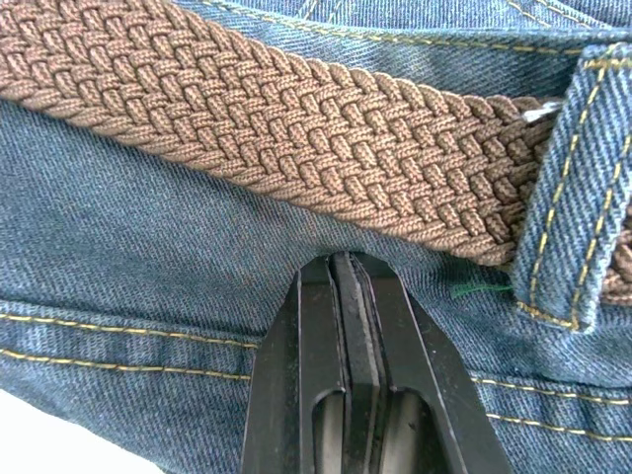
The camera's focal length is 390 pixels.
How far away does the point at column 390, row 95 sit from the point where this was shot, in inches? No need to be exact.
Approximately 3 in.
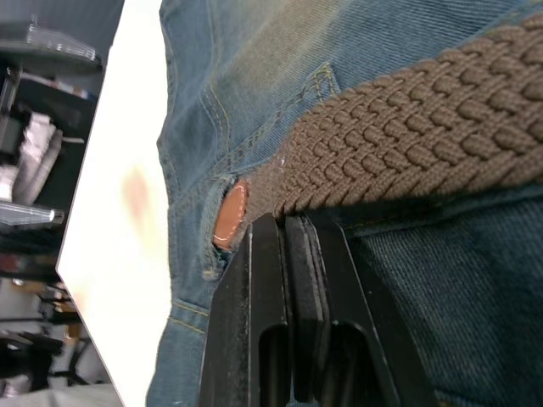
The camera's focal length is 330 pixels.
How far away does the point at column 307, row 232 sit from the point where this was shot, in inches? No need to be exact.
Approximately 3 in.
